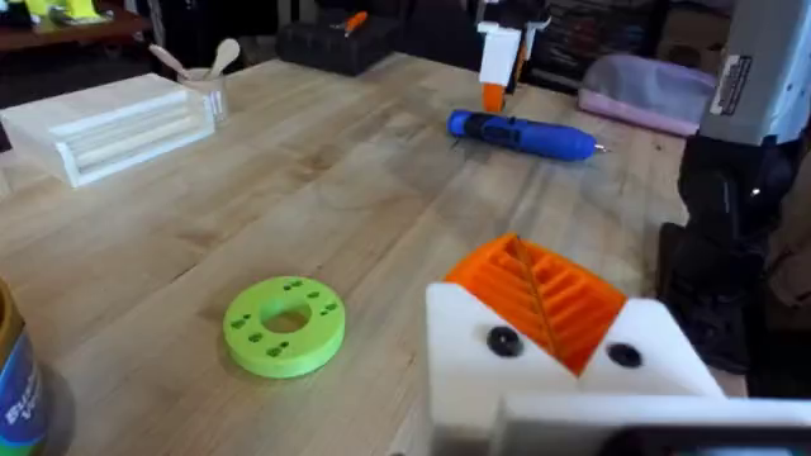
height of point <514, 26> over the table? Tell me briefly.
Its height is 7.0in.
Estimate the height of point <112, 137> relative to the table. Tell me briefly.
It's 1.2in up.
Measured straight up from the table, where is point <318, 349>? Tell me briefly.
It's 0.8in up.
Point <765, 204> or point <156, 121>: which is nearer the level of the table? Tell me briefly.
It's point <156, 121>.
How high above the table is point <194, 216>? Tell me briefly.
It's 0.0in up.
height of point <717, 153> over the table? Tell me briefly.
Its height is 5.6in.
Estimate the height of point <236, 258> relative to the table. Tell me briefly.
Its height is 0.0in.
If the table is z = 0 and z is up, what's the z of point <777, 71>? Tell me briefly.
Its height is 8.4in.
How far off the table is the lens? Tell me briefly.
The camera is at 11.6in.
